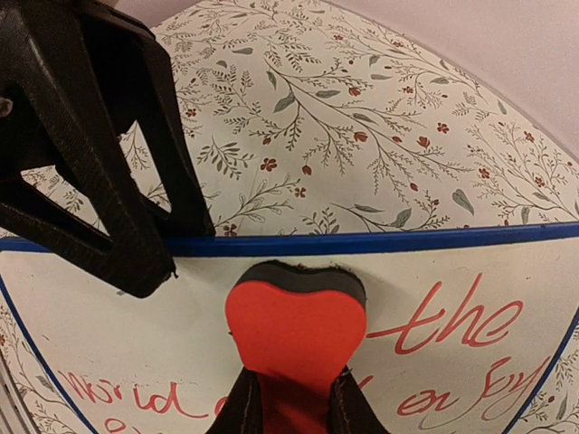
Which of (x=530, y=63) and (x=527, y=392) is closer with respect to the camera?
(x=527, y=392)

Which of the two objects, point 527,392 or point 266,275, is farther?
point 527,392

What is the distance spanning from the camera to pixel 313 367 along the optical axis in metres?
0.078

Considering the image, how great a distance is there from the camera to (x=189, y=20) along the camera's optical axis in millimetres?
455

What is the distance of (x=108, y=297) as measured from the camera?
105mm

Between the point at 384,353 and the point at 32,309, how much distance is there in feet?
0.543

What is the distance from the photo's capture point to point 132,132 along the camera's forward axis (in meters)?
0.340

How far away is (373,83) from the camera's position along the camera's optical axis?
0.362 m

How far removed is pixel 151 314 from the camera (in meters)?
0.106

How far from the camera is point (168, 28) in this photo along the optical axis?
0.446 meters

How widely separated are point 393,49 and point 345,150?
8.71 inches

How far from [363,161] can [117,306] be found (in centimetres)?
26.6

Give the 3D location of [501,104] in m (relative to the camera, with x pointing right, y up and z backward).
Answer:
(0.303, 0.160, -0.353)

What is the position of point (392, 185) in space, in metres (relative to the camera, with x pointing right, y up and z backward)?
(0.101, 0.030, -0.297)

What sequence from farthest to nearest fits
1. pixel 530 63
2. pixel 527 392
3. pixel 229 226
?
pixel 530 63 → pixel 229 226 → pixel 527 392

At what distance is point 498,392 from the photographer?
0.121 metres

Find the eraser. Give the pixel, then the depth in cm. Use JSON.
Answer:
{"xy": [294, 330], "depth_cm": 7.7}

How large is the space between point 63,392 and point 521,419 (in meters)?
0.374
